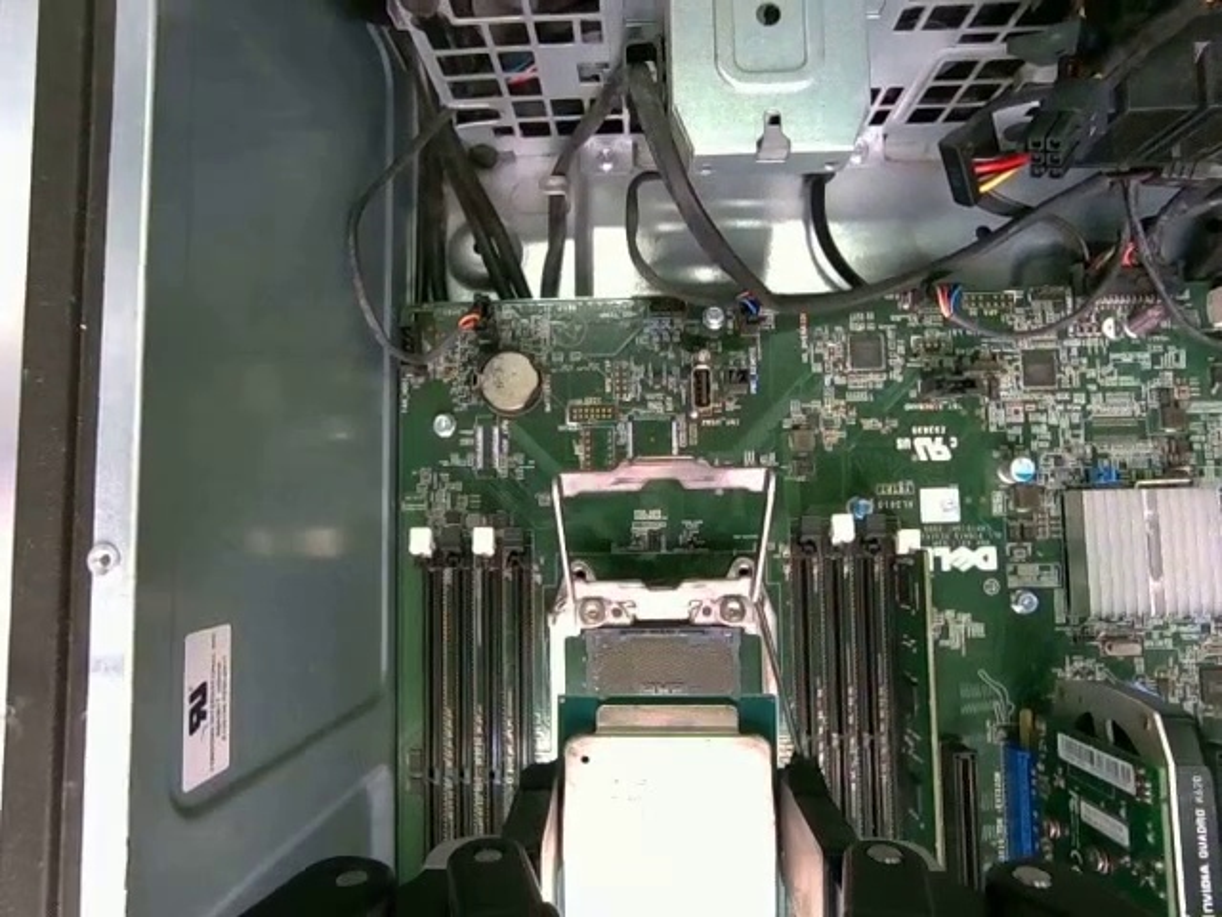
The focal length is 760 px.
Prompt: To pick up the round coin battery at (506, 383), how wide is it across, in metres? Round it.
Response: Maybe 0.02 metres.

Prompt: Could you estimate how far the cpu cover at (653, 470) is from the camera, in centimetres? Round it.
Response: Maybe 25 centimetres.

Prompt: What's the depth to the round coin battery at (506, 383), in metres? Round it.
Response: The camera is 0.26 metres from the round coin battery at (506, 383).

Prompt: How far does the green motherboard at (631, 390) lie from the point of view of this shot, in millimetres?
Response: It's roughly 262 millimetres from the lens.

